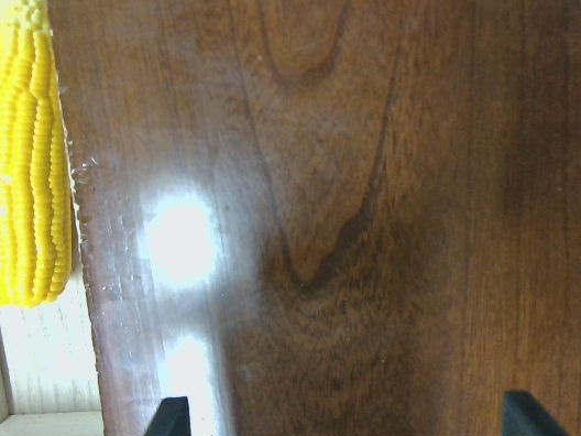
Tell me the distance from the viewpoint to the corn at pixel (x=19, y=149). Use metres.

0.266

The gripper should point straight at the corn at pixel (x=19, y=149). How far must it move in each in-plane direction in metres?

left by 0.161 and up by 0.083

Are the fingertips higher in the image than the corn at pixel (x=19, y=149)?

no

